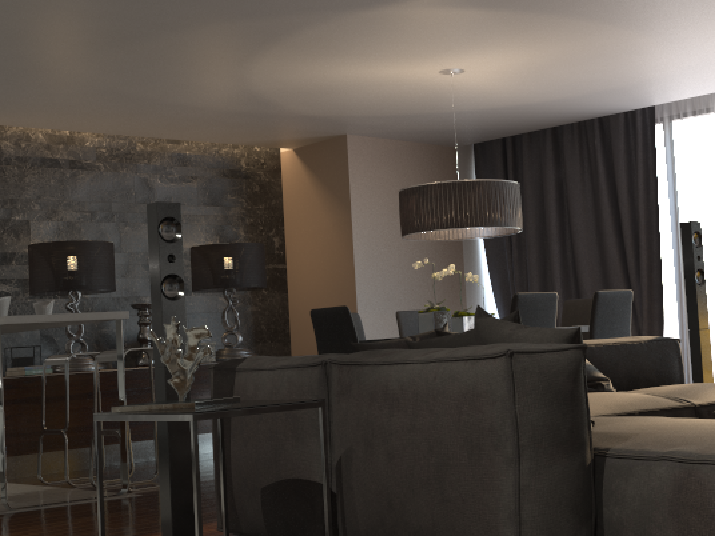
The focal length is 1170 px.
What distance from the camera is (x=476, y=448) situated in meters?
3.09

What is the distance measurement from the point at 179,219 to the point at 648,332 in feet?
20.1

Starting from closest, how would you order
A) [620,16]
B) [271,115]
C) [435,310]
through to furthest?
[620,16] < [435,310] < [271,115]

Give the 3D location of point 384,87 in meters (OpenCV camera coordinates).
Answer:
(0.20, -1.25, 8.16)

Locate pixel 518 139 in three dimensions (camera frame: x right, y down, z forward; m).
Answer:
(1.47, -1.18, 10.61)

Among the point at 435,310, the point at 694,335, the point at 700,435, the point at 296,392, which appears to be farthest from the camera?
the point at 435,310

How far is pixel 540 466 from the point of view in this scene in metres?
2.99

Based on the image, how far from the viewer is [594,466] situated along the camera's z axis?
10.4 ft

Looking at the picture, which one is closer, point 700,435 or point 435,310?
point 700,435

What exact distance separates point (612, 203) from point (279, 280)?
3.00 m

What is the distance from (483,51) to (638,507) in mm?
4706

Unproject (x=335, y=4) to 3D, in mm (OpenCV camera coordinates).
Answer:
(-106, -1371, 6169)

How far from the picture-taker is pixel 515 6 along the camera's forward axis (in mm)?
6281

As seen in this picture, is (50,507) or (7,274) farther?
(7,274)

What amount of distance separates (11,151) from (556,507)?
7.05 meters

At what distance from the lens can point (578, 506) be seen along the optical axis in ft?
9.96

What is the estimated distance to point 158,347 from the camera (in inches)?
152

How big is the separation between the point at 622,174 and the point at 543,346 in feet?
22.5

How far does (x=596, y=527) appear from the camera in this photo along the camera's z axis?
3.12 metres

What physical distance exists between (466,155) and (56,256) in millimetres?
3896

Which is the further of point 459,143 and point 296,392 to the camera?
point 459,143

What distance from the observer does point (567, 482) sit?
302 cm

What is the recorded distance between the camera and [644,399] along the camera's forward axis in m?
4.75
